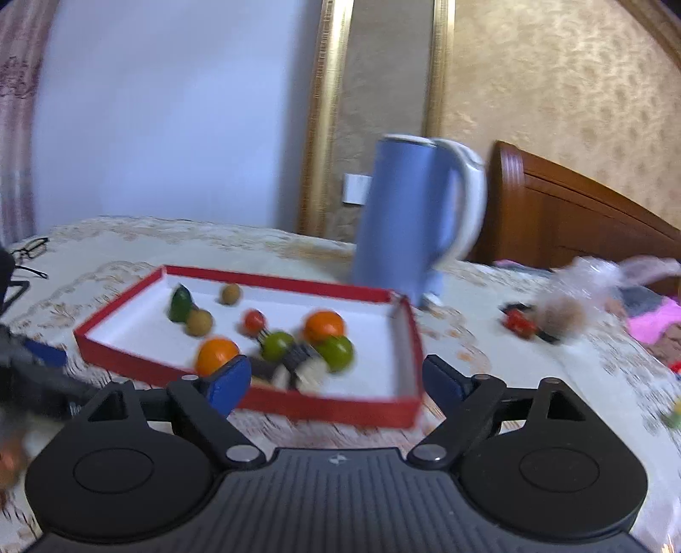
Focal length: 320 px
- the surface at (x=388, y=249) / the surface at (x=196, y=186) distance (inches): 32.4
- depth reading for the surface at (x=364, y=210) (inches): 17.8
- camera depth of the surface at (x=196, y=186) (inches): 38.1
- closer: the surface at (x=261, y=286) or the surface at (x=508, y=357): surface at (x=508, y=357)
